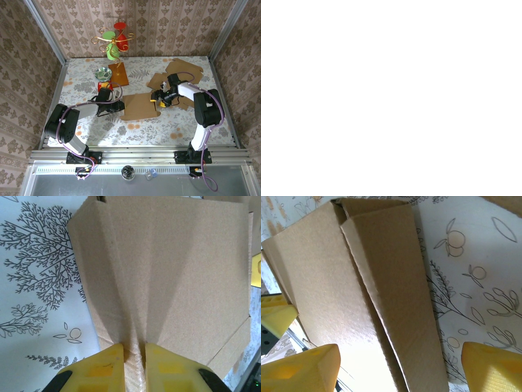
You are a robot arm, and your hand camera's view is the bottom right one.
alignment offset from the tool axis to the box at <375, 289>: left 11 mm; up 38 mm
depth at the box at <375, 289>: 75 mm
